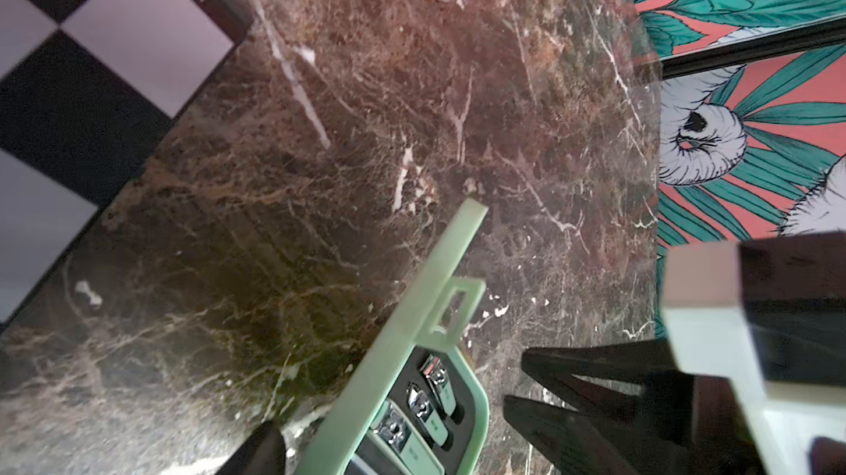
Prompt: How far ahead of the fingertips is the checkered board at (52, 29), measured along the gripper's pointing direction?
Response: 0.047 m in the pointing direction.

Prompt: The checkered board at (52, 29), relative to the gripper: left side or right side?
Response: Left, judging by the image.

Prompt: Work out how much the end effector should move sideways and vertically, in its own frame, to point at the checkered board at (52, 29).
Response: Move 0.094 m to the left and 0.083 m up.

